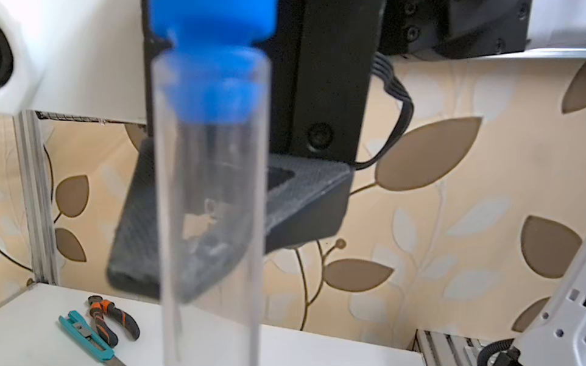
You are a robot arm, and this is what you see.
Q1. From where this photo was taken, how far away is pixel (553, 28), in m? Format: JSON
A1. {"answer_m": 0.247}

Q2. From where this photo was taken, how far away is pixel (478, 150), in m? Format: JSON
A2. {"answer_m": 0.650}

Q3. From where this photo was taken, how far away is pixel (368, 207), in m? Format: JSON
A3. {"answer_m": 0.681}

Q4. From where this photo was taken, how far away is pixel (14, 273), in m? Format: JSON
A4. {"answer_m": 0.674}

